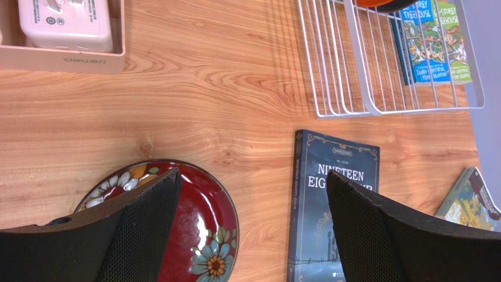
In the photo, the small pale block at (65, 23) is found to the left of the gripper.
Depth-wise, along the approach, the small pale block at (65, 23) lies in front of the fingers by 0.11 metres.
